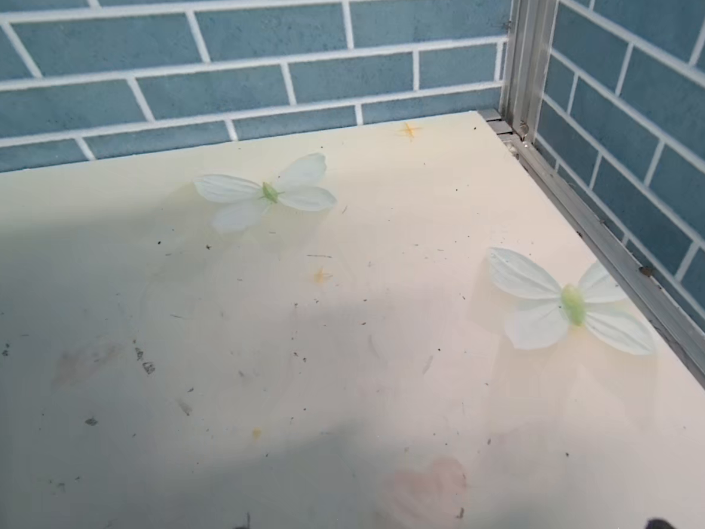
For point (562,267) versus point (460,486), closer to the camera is point (460,486).
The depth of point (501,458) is seventeen centimetres.
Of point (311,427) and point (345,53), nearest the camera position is point (311,427).
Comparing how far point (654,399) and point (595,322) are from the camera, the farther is point (595,322).
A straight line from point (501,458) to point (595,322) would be ten centimetres long.
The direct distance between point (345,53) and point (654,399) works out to thirty-six centimetres.
